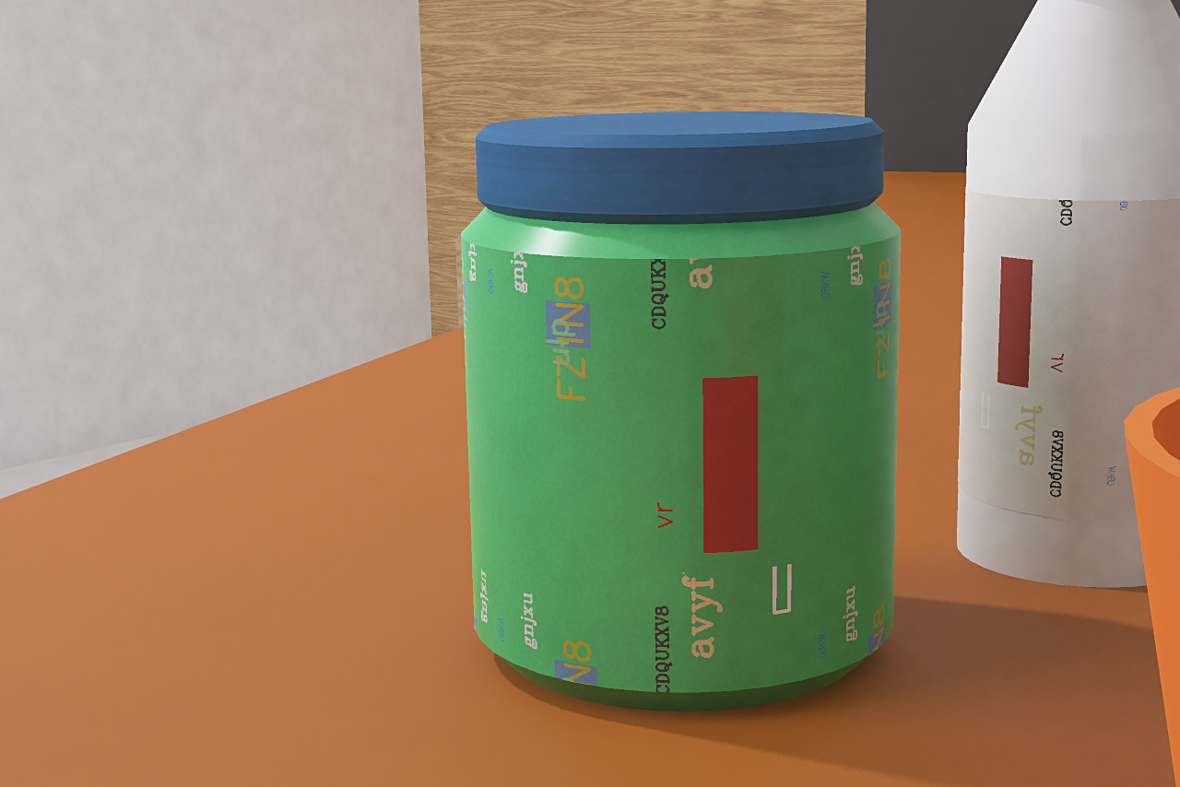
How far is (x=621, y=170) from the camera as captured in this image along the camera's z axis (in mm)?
289

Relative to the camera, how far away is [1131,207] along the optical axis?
35.5 cm

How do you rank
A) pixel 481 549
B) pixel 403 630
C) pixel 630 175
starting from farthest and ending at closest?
pixel 403 630 → pixel 481 549 → pixel 630 175

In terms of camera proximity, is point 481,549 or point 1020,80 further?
point 1020,80

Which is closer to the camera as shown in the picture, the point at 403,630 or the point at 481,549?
the point at 481,549

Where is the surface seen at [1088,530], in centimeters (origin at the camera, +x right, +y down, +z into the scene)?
(10.6, 2.9, 37.0)

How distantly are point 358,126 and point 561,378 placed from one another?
4.120 metres

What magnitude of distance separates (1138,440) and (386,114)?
169.22 inches

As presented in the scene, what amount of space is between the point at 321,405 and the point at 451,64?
391.7 centimetres

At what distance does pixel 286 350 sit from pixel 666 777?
158.73 inches

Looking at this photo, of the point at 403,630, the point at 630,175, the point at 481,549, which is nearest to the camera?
the point at 630,175

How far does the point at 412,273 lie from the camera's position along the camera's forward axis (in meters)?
4.524

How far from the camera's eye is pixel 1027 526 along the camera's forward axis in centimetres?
37.6

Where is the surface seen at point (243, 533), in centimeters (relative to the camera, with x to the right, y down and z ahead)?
(-8.5, 3.4, 42.4)

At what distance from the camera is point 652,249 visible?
0.288 m

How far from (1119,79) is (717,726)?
15.8 centimetres

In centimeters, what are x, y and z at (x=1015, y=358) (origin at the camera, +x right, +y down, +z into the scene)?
(9.1, -0.8, 37.1)

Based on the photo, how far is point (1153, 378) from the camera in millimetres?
363

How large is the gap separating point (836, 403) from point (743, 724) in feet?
0.192

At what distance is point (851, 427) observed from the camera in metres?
0.304

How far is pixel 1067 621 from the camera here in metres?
0.352

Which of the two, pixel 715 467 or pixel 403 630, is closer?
pixel 715 467

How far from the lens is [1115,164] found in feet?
1.158
